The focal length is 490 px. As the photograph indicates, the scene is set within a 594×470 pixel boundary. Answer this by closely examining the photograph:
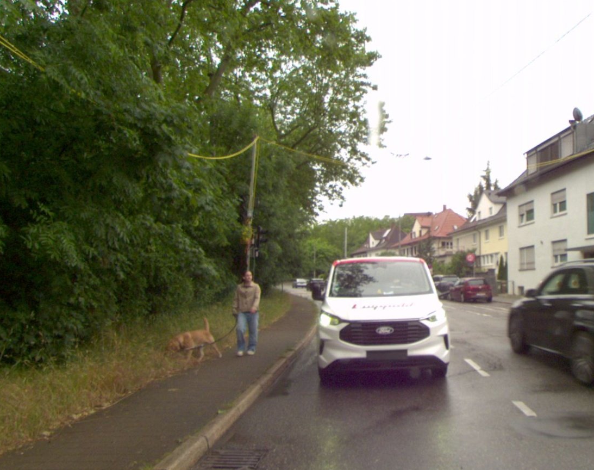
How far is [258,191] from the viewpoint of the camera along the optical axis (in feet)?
58.6

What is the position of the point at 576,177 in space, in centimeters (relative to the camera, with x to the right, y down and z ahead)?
(1531, -323, 2492)

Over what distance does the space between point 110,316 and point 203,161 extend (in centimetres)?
554

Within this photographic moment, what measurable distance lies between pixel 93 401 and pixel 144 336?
4.09 m

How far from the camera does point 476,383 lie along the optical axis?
7.16 meters

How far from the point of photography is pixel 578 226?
24532mm

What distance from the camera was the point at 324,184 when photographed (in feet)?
104

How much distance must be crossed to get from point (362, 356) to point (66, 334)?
4497 mm

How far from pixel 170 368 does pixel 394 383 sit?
12.0 feet

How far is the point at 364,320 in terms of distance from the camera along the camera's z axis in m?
6.76

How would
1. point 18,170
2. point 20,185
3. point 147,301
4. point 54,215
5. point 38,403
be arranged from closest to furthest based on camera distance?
1. point 38,403
2. point 54,215
3. point 18,170
4. point 20,185
5. point 147,301

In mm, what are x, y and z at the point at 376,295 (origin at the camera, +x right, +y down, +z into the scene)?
(1333, 979, 7894)

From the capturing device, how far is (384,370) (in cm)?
645

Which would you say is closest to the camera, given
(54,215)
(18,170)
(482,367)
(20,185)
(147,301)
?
(54,215)

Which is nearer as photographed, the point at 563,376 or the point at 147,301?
the point at 563,376

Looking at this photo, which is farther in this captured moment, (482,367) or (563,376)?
(482,367)

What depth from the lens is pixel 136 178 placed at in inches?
275

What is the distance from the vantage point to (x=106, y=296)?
983cm

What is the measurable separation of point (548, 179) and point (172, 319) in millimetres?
24741

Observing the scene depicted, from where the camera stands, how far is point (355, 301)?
24.2ft

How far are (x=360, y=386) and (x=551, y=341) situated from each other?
310cm

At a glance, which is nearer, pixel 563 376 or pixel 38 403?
pixel 38 403

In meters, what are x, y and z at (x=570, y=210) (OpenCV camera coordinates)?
(15.32, -1.46, 25.42)
